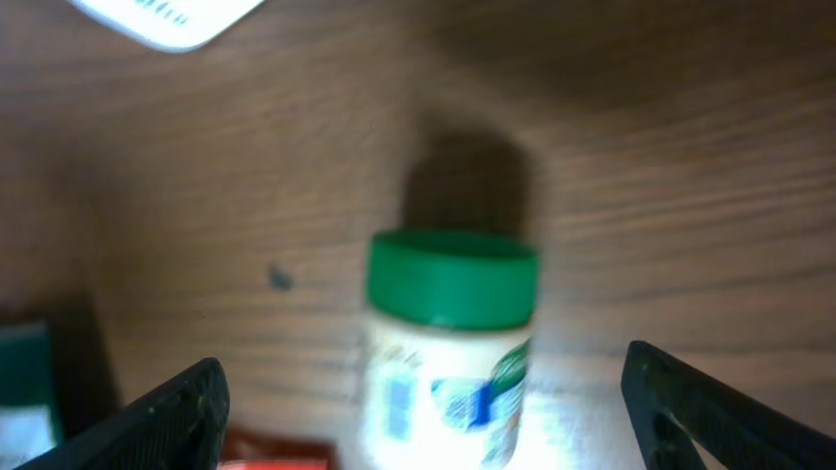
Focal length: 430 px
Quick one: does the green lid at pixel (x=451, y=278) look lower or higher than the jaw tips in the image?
higher
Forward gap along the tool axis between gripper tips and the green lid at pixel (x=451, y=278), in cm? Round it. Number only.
4
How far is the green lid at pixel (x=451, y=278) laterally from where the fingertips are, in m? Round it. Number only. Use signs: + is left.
-0.01
